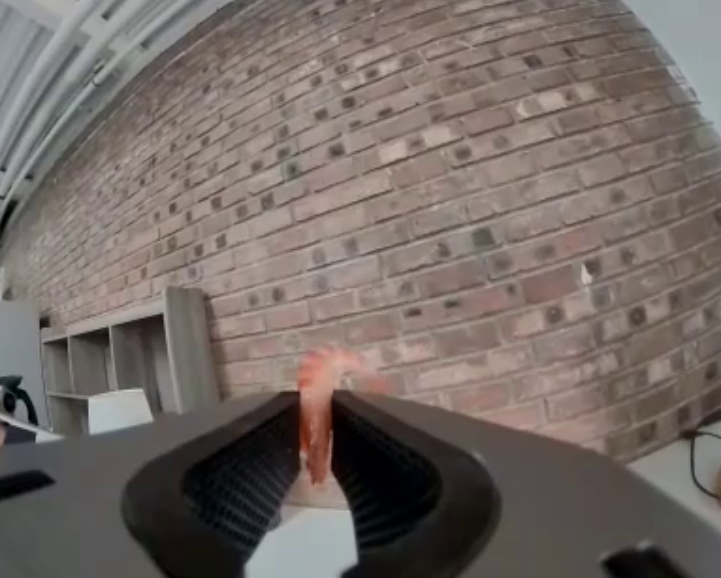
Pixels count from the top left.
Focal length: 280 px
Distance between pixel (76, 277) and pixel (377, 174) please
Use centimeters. 143.4 centimeters
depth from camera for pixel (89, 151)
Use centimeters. 99.7 centimeters
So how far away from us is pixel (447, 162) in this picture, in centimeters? 55.8 centimeters
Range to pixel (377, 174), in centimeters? 59.4 centimeters
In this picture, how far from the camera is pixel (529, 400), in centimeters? 50.7 centimeters
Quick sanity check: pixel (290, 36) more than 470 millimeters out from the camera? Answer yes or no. yes
